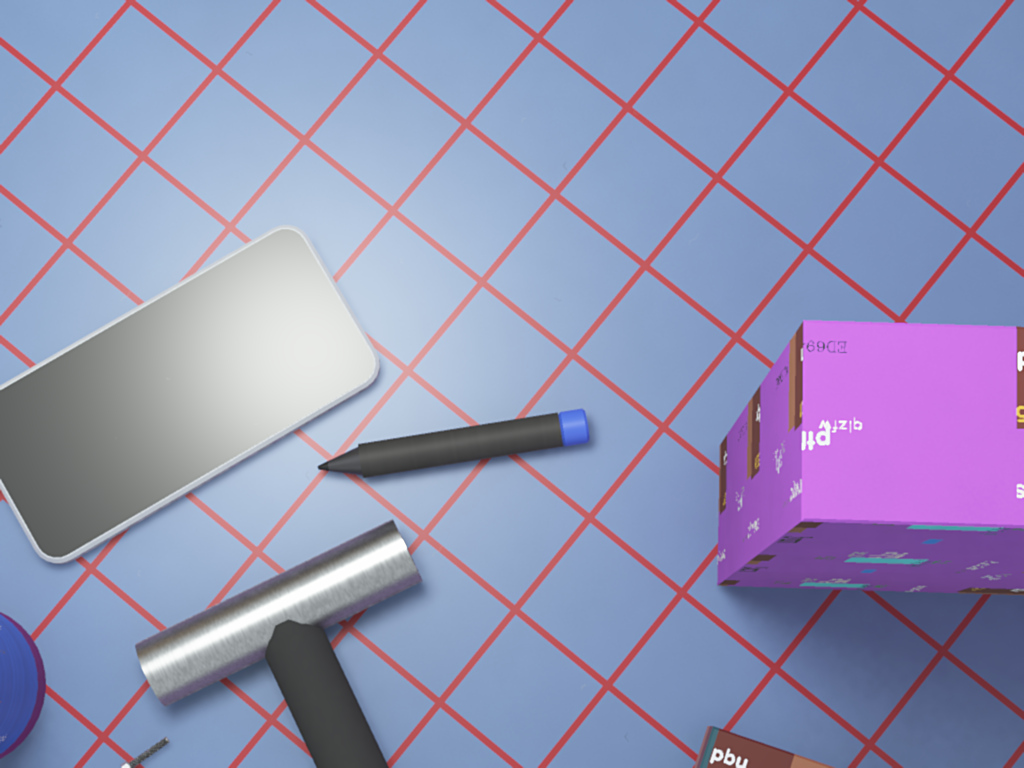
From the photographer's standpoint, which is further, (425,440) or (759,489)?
(425,440)

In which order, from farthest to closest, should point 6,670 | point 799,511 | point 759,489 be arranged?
point 6,670
point 759,489
point 799,511

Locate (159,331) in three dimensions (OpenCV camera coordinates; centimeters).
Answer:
(-14.0, -2.1, 88.6)

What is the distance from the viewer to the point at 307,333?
88.5 cm

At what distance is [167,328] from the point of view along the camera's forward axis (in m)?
0.886

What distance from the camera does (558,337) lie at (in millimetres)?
893

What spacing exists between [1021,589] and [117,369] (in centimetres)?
36.1

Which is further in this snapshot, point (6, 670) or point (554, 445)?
point (554, 445)

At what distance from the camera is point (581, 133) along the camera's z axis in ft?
2.971

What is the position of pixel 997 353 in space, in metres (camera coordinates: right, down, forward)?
(0.133, -0.008, 0.612)

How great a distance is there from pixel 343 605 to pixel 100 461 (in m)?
0.114

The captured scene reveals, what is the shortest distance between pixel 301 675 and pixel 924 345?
1.075ft

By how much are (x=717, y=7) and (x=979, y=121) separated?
116 mm

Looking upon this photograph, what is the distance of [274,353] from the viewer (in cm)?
88.4

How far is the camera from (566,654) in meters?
0.873

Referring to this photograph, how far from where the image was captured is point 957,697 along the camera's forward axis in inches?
34.24

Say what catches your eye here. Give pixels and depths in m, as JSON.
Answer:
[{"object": "phone", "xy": [178, 393], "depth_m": 0.882}, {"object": "marker", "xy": [463, 444], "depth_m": 0.873}]

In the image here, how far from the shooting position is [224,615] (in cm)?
85.2
